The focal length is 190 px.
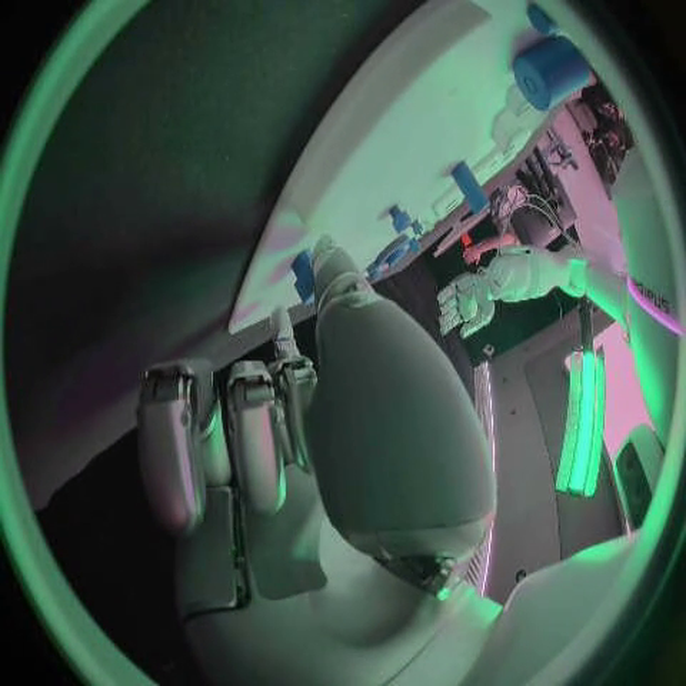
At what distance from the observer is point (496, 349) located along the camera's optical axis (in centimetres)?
239.2

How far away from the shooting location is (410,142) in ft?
0.211

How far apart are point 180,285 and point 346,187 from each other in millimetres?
86

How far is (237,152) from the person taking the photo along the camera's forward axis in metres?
0.047

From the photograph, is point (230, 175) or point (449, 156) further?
point (449, 156)

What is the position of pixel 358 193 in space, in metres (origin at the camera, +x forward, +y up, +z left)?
(0.080, 0.056, -0.009)

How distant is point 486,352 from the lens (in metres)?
2.474

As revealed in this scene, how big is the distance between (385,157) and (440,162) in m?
0.063

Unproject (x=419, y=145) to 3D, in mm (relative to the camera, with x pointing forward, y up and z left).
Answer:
(69, 76, -39)

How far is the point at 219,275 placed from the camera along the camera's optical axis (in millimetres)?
91

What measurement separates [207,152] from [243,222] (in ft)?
0.117

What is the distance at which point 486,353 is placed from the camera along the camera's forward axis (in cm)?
247.7

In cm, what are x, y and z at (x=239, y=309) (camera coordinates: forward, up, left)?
(12.9, 2.0, 7.3)

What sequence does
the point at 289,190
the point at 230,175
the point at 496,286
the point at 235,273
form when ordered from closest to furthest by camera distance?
1. the point at 230,175
2. the point at 289,190
3. the point at 235,273
4. the point at 496,286

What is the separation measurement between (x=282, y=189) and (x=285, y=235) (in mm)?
24

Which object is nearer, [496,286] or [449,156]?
[449,156]

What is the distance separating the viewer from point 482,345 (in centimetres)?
247.5

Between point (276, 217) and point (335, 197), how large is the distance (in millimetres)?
29

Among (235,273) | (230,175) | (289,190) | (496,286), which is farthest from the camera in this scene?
(496,286)

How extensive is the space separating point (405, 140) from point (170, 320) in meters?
0.141

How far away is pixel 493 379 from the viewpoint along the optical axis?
2.206 m

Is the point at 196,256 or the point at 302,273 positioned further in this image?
the point at 302,273

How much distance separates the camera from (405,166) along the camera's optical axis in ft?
0.263
